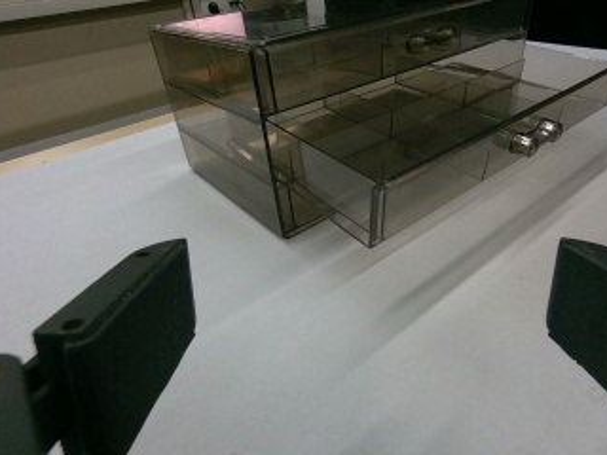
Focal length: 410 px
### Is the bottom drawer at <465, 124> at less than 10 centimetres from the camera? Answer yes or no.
No

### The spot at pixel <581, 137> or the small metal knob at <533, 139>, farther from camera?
The spot at pixel <581, 137> lies farther out.

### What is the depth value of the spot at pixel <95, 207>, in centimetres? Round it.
Roughly 30 centimetres.

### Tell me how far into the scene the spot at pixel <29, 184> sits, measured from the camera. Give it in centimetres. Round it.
Somewhere near 35 centimetres.

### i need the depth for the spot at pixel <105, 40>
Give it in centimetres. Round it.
It's roughly 119 centimetres from the lens.

